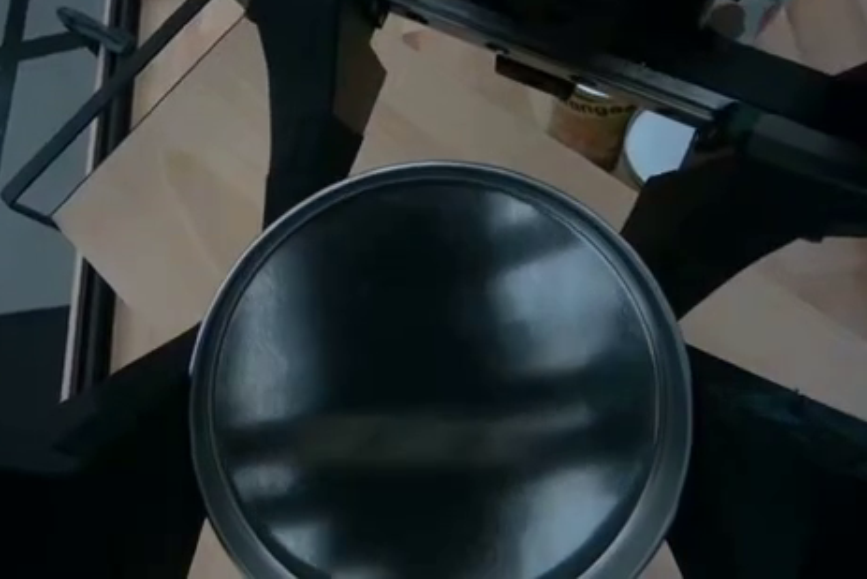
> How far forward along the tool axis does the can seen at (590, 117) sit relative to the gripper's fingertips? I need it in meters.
0.265
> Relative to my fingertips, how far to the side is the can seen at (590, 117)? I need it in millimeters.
right 112
